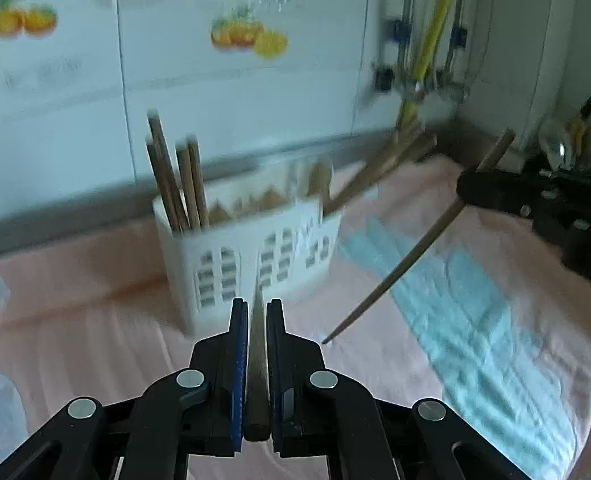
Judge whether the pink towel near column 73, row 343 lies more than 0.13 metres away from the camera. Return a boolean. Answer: True
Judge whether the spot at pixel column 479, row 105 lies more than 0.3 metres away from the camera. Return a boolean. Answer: True
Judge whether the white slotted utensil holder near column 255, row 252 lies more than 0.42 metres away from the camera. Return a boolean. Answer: False
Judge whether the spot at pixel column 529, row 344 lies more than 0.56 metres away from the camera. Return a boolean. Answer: False
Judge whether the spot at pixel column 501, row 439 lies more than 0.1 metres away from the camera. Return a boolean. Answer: True
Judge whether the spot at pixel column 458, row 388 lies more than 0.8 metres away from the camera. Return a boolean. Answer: False
